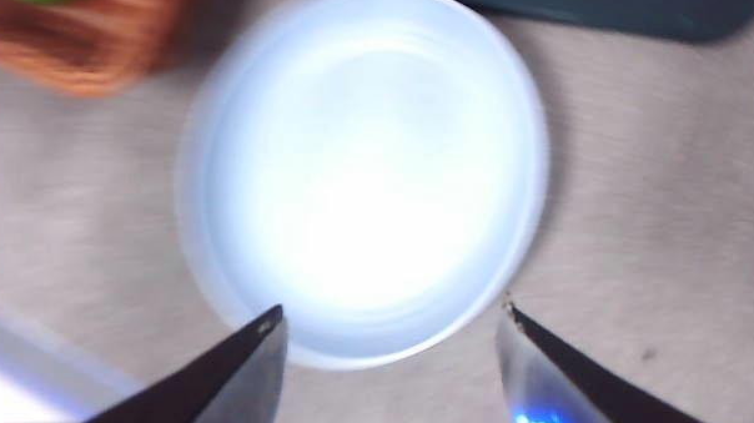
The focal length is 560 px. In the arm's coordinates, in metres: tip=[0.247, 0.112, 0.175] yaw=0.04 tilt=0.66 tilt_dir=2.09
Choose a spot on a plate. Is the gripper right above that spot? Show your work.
Plate: at (232, 115)
Going straight down, the gripper lands at: (497, 324)
Offset right in the picture ≈ -0.160 m
Offset up in the picture ≈ 0.127 m
Picture right, in the arm's axes = (cos(yaw), sin(yaw)) = (cos(0.04), sin(0.04)) = (0.999, 0.040)
Picture up, in the arm's axes = (-sin(yaw), cos(yaw)) = (-0.040, 0.999)
Move = offset right · picture right + offset up · picture up = -0.160 · (0.999, 0.040) + 0.127 · (-0.040, 0.999) = (-0.165, 0.120) m
New position = tip + move = (0.247, 0.112) + (-0.165, 0.120) = (0.082, 0.232) m
Distance to move = √((-0.165)² + 0.120²) = 0.204 m
Lined up (within 0.02 m)? 0.204 ≥ 0.02, so no
